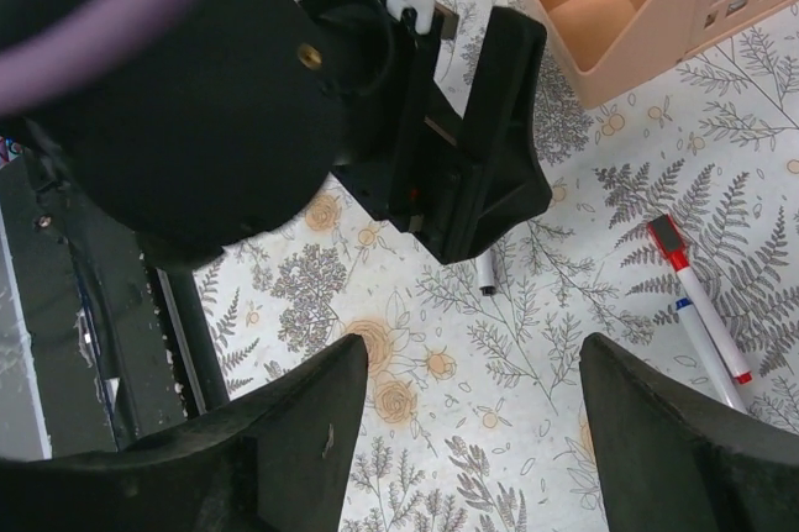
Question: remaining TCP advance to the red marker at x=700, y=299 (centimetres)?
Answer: 10.5 cm.

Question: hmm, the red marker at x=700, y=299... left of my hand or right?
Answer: Right.

